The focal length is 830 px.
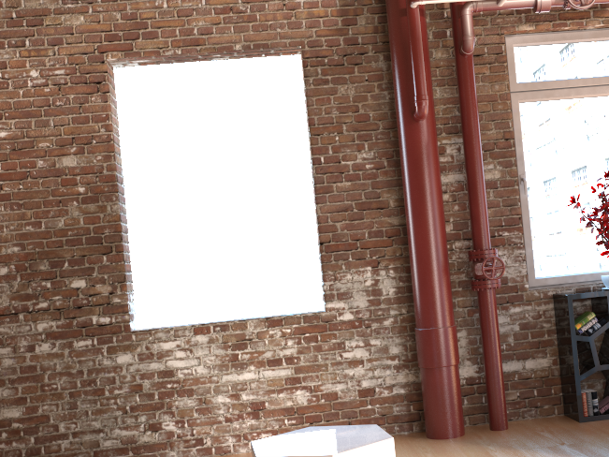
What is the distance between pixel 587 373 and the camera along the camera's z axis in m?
5.28

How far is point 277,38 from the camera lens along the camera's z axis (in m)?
5.66

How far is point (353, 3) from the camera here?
569 centimetres

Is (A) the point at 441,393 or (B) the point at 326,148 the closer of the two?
(A) the point at 441,393

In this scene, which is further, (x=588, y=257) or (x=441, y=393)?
(x=588, y=257)

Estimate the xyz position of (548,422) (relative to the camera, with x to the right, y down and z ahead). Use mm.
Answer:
(1639, 1299, 5373)

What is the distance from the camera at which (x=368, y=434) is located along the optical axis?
326cm

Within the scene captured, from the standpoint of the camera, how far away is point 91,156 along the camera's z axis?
559 cm

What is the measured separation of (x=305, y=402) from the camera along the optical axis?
218 inches

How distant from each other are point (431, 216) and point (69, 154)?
241 centimetres

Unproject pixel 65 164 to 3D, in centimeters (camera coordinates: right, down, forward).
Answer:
(-156, -42, 559)

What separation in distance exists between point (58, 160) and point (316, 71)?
1804 mm

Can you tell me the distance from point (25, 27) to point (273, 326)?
2.56m

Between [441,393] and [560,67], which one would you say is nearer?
[441,393]

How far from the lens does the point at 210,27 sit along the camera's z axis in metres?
5.66

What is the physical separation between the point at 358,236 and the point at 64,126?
2077 millimetres

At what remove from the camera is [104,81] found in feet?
18.4

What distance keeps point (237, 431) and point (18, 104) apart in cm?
259

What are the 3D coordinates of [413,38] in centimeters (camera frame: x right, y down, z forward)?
(68, -119, 520)

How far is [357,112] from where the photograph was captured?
5.65m

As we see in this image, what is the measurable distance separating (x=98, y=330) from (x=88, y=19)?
6.74 feet
